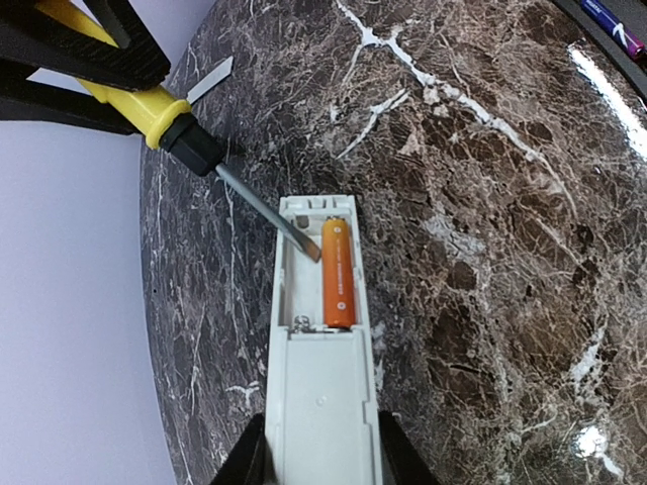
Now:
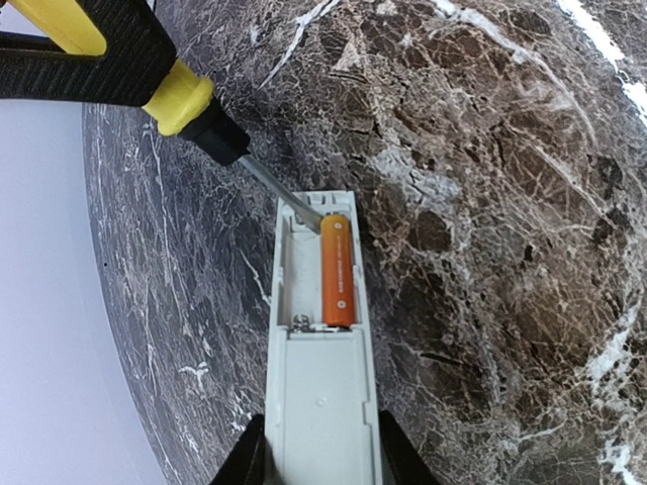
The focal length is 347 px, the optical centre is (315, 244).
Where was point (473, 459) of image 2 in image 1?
[486, 450]
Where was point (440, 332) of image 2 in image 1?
[465, 348]
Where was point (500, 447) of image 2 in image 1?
[508, 438]
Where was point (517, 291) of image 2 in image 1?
[520, 317]
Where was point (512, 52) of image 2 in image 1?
[525, 152]
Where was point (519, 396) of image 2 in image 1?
[521, 395]
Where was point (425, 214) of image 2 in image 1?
[459, 263]
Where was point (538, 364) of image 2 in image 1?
[535, 370]
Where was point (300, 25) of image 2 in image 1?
[374, 113]
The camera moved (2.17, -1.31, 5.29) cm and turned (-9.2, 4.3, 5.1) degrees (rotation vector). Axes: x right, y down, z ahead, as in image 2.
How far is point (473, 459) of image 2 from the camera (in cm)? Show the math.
Same point in image 1: (486, 450)
Lens distortion: too large to triangulate
Depth ≈ 11.4 cm
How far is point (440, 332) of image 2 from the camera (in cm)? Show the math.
Same point in image 1: (465, 348)
Lens distortion: too large to triangulate
Depth ≈ 12.4 cm
